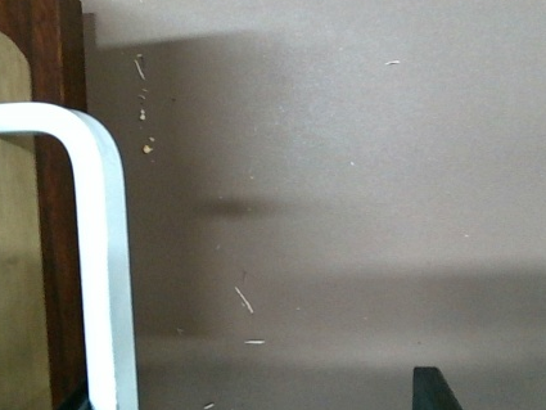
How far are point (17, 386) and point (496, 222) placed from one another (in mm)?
214

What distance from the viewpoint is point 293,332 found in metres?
0.274

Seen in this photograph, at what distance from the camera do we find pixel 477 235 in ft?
0.811

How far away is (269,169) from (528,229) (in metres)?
0.136

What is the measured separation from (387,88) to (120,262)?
0.173m

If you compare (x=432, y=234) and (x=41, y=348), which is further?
(x=432, y=234)

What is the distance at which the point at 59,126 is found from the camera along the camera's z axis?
0.424ft

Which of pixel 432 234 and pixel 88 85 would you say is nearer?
pixel 432 234

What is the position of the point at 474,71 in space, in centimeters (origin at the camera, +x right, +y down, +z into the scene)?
(10.0, -6.6, 24.0)

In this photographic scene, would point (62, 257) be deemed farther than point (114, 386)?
Yes

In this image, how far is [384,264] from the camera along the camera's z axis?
25.9 centimetres

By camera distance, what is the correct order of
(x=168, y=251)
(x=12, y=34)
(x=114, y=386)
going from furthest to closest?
(x=168, y=251)
(x=12, y=34)
(x=114, y=386)

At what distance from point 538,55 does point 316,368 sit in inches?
7.75

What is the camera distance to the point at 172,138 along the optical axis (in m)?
0.278

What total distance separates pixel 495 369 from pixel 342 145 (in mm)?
139

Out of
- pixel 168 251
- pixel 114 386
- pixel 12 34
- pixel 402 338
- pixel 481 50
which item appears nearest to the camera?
pixel 114 386

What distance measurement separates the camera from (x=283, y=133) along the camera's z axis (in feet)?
0.868

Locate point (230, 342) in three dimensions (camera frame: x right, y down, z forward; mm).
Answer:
(-23, 77, 282)

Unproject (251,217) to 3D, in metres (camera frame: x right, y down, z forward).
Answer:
(-0.012, 0.007, 0.273)

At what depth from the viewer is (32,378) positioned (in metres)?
0.151

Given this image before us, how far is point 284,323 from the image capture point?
274 mm

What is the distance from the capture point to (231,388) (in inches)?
11.19

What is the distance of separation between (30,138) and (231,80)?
0.438 feet
